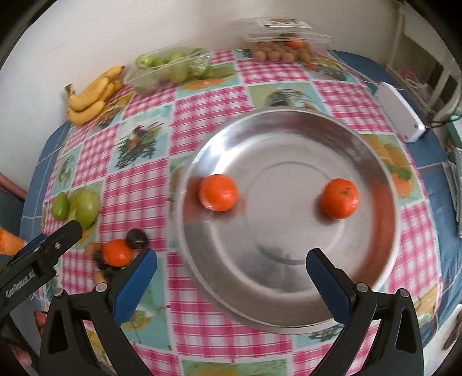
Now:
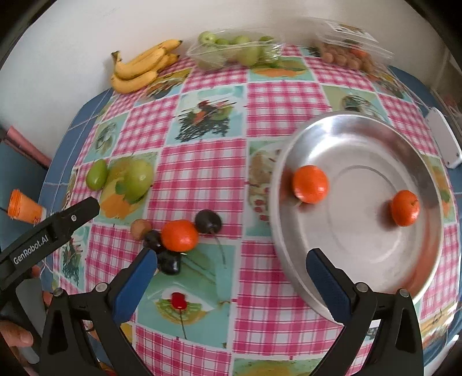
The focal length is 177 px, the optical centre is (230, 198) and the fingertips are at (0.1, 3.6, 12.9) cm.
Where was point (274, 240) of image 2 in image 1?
[181, 252]
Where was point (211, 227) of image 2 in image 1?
[138, 243]
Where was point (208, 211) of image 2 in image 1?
[136, 229]
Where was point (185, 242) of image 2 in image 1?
[120, 258]
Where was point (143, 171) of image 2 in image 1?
[89, 201]
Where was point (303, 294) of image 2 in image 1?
[213, 300]
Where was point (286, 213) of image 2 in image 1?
[197, 224]
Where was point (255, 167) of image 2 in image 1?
[175, 184]
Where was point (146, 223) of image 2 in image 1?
[96, 245]
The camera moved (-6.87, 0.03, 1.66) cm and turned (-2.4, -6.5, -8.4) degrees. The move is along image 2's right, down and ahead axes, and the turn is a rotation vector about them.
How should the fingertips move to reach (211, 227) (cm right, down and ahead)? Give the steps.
In image 1: (138, 243)
Lens distortion: too large to triangulate
Depth by eye ≈ 16.7 cm
Right of the camera = (x − centre x) × depth / focal length = (211 − 230) × 16.7 / 177 = -1.8 cm
Down from the camera = (y − centre y) × depth / focal length = (227 − 198) × 16.7 / 177 = 2.7 cm
From the fingertips = (right, down, depth) − fingertips = (-1.8, 2.7, 16.7) − (0.1, 3.6, 12.9) = (-1.9, -0.9, 3.8) cm
Would the fingertips close on that exact spot? no
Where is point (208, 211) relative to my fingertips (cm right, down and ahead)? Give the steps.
In image 1: (136, 229)
Lens distortion: too large to triangulate
Depth by eye ≈ 17.4 cm
Right of the camera = (x − centre x) × depth / focal length = (208 − 230) × 17.4 / 177 = -2.2 cm
Down from the camera = (y − centre y) × depth / focal length = (211 − 198) × 17.4 / 177 = 1.3 cm
From the fingertips = (right, down, depth) − fingertips = (-2.2, 1.3, 17.4) − (0.1, 3.6, 12.9) = (-2.3, -2.3, 4.5) cm
Would the fingertips close on that exact spot? no
